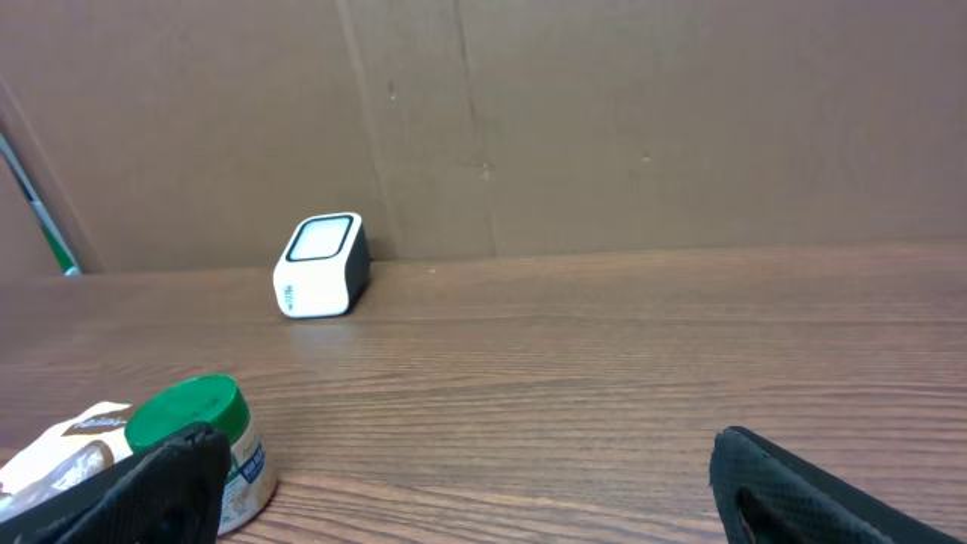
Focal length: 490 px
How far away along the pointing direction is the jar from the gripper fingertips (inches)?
6.9

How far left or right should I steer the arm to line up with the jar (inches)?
6.9 to the left

